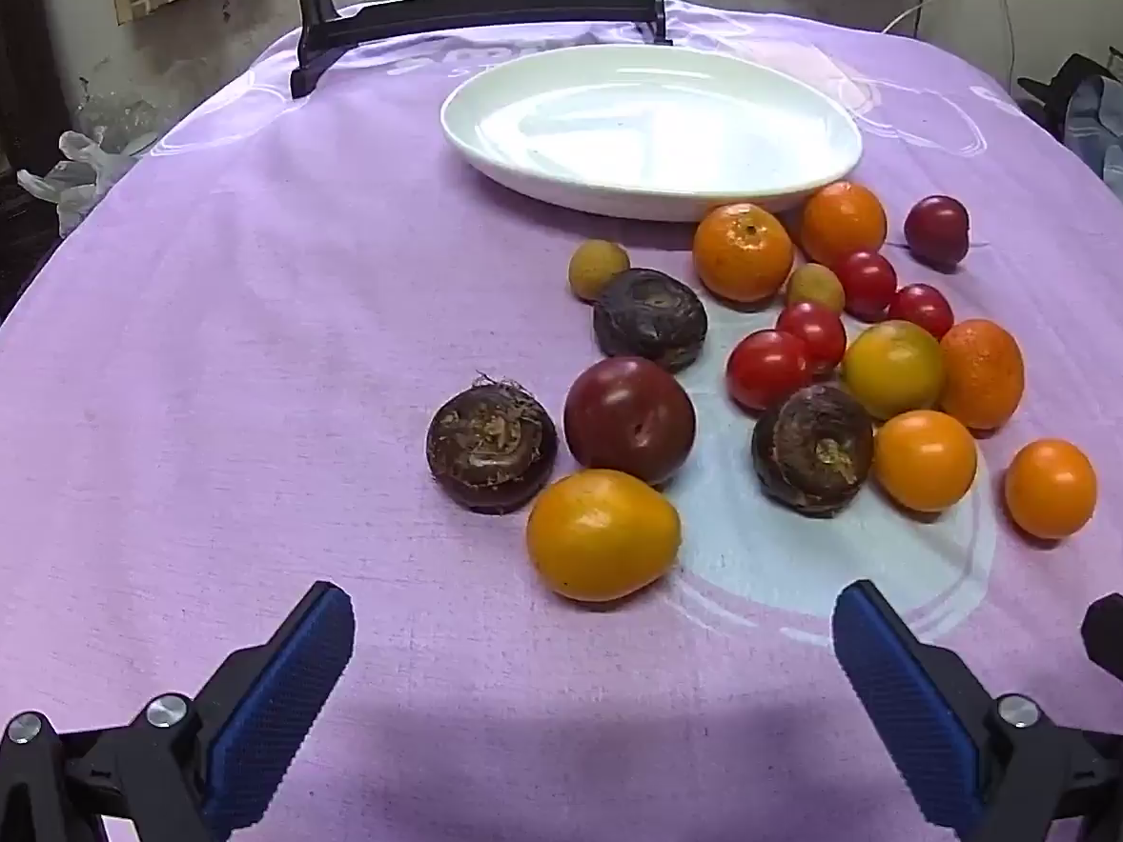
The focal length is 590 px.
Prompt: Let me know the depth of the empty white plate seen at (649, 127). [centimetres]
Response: ~34.8 centimetres.

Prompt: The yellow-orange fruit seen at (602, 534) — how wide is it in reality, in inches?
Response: ~1.5 inches.

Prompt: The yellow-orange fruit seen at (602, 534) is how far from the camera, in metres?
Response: ~0.146 metres.

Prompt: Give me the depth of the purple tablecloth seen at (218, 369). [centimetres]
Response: ~22.1 centimetres.

